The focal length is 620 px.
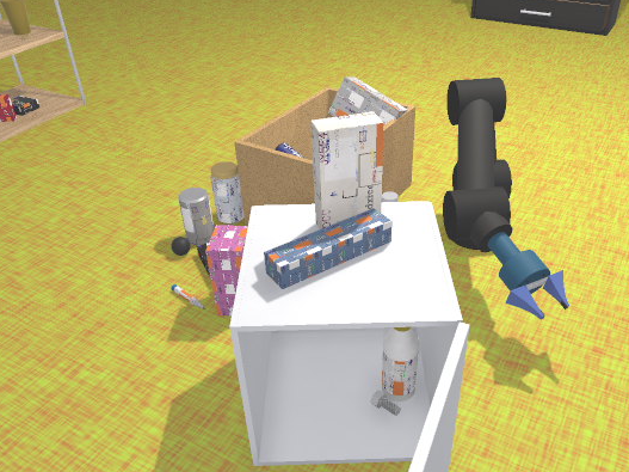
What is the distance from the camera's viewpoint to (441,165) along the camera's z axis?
1.733 m

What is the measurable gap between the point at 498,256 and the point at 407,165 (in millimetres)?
535

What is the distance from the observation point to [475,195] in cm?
114.9

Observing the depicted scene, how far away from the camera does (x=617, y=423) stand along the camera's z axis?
3.205ft

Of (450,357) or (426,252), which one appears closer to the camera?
(450,357)

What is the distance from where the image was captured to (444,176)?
168.2 cm

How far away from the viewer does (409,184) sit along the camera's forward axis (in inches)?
64.70

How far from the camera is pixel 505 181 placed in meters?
1.319

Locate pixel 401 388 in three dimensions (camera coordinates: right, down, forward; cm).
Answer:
(14.5, 25.4, 101.1)

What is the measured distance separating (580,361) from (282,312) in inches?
24.26

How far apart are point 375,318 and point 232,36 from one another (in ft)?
7.456

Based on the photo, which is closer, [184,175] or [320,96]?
[320,96]

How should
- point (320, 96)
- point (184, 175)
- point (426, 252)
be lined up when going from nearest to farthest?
point (426, 252)
point (320, 96)
point (184, 175)

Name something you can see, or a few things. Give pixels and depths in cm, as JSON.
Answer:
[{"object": "box", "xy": [226, 264], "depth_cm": 117.1}, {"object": "jar", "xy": [227, 192], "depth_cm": 147.2}, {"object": "bottle", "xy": [400, 363], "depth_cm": 97.8}]

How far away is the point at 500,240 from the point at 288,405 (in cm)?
48.1

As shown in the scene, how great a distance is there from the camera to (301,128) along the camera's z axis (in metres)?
1.582

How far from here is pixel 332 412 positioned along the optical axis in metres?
1.016

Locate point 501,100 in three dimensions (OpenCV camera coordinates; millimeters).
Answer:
(401, -288, 1316)
